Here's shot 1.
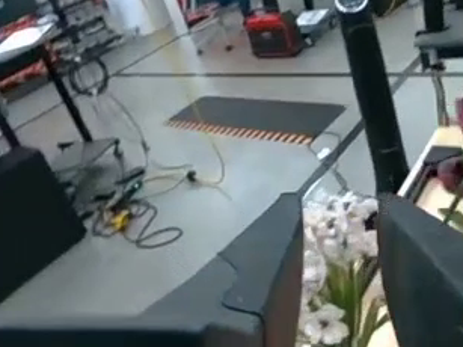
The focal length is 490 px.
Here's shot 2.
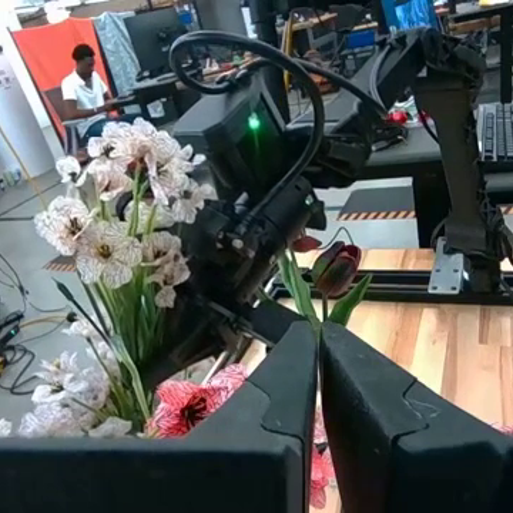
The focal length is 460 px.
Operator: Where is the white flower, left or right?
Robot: left
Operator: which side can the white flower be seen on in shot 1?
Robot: right
